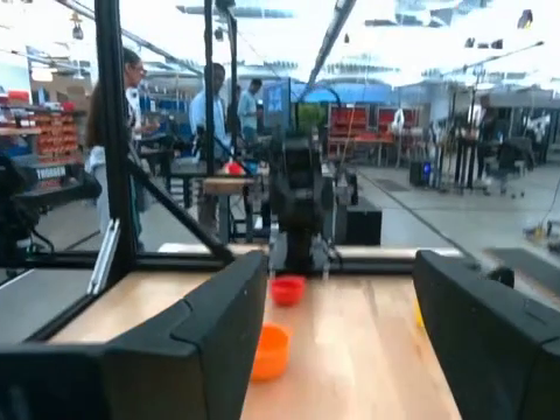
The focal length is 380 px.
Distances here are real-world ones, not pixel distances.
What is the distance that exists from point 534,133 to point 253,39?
12.833 feet

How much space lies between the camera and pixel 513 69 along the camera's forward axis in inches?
190.83

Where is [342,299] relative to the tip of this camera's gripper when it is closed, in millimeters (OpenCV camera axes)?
(93, 140, 564)

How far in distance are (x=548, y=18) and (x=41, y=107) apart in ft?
20.979

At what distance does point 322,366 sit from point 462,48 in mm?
5523

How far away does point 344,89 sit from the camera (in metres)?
5.014

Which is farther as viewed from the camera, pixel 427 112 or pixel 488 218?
pixel 427 112

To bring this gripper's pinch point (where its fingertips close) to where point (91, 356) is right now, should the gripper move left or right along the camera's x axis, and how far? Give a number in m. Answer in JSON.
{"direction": "left", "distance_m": 0.036}

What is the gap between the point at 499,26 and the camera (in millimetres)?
4745

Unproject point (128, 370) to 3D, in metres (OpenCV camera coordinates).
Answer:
(-0.016, 0.017, 0.041)

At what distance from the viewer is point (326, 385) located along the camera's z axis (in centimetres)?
44.8

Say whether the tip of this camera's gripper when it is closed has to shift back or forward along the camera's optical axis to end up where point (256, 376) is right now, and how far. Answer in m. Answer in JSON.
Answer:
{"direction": "forward", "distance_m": 0.347}

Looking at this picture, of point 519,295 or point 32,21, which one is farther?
point 32,21

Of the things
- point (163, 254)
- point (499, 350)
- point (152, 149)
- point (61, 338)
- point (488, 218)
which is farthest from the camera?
point (488, 218)

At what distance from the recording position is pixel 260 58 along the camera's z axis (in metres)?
4.654

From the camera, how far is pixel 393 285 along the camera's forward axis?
0.727m

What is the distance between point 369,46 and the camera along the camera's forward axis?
4.877m

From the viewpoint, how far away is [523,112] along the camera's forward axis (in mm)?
4896

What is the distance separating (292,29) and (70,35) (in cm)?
283.4

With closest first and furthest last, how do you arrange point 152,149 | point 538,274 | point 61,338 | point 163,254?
point 61,338 < point 163,254 < point 152,149 < point 538,274

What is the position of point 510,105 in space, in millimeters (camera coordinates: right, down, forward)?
(3120, -1415, 4898)

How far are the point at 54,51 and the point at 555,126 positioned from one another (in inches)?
260.09

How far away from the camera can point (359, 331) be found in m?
0.564

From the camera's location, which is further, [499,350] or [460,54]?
[460,54]

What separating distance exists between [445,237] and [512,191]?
7.193ft

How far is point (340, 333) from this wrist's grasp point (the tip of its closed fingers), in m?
0.488

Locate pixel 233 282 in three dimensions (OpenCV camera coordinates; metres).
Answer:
(-0.010, 0.016, 0.084)
